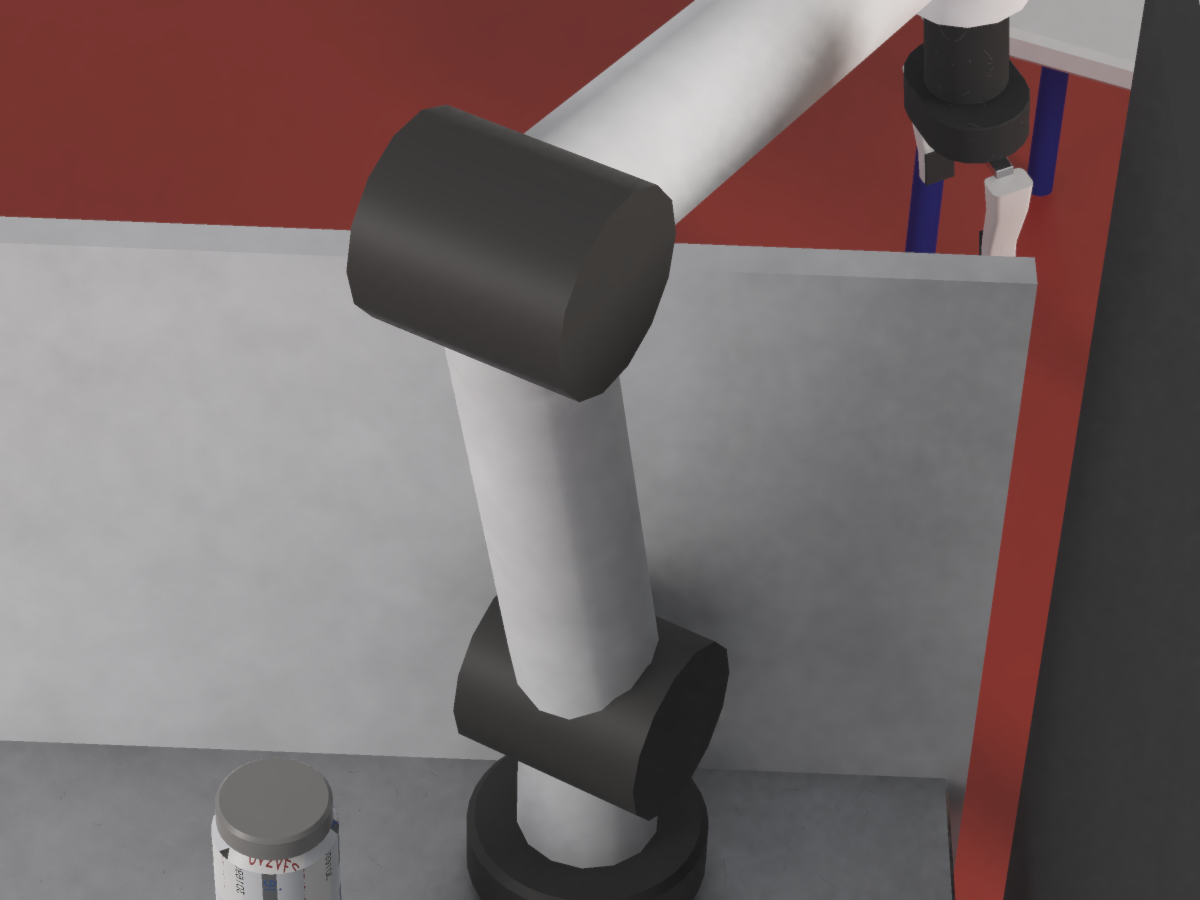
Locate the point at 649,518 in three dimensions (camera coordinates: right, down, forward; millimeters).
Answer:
(25, 34, 1726)

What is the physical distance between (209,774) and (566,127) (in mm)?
522

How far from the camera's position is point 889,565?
1.742 meters

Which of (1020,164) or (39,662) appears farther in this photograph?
(1020,164)

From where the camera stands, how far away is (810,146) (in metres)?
3.588

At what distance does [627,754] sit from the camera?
65.08 inches

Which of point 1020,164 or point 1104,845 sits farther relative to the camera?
point 1020,164

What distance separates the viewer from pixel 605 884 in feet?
5.693

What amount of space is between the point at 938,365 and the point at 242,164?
1.974 meters

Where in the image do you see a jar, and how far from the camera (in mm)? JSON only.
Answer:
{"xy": [276, 834], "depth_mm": 1615}

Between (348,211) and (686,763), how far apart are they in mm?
1837

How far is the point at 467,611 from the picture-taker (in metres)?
1.772

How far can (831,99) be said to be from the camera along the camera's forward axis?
3.652 metres

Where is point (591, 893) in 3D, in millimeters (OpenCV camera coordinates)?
(-4, 222, 1731)

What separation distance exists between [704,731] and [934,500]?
16.2cm

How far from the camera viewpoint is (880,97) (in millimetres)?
3657

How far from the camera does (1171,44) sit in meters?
1.486

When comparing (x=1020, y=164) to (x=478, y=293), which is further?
(x=1020, y=164)
